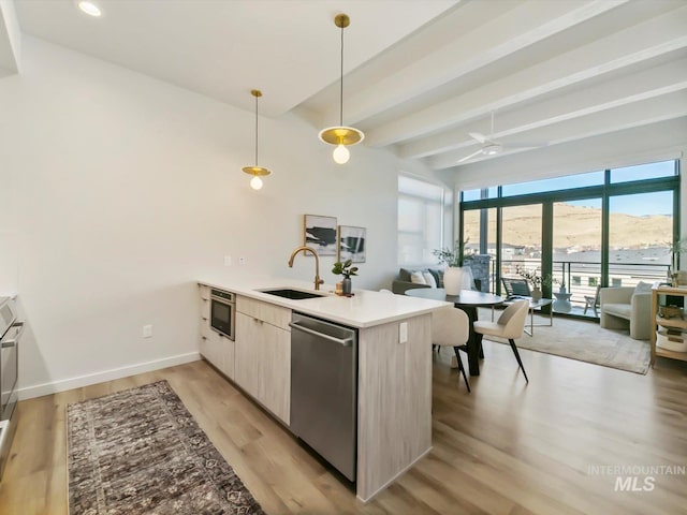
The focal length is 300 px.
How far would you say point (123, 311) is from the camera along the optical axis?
10.1 ft

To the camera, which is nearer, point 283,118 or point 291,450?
point 291,450

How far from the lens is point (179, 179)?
11.0ft

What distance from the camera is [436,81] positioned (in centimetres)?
318

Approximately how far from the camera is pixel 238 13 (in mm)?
2293

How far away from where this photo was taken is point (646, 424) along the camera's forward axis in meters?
2.25

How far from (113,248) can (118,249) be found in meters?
0.04

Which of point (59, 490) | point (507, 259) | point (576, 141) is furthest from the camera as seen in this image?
point (507, 259)

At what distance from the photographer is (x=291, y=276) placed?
14.2ft

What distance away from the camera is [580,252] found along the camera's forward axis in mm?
5840

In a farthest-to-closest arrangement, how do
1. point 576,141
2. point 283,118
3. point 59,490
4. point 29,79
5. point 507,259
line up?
point 507,259 → point 576,141 → point 283,118 → point 29,79 → point 59,490

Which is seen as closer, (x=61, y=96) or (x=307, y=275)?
(x=61, y=96)

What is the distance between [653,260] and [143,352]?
760 centimetres

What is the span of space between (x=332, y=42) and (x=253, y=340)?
8.46 ft

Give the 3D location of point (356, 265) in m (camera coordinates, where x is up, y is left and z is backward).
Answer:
(-0.14, -0.24, -5.33)

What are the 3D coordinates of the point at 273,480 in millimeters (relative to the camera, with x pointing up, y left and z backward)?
(-1249, 394, -1695)

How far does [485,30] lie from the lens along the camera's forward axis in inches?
106

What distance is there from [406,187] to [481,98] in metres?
2.63

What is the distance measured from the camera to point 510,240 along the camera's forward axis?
6.76 metres

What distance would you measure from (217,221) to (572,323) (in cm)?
608

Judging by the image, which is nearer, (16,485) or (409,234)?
(16,485)

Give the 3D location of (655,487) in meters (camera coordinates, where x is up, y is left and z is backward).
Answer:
(-1.25, -1.70, -1.65)

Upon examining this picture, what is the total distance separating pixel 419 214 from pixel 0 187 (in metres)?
6.16
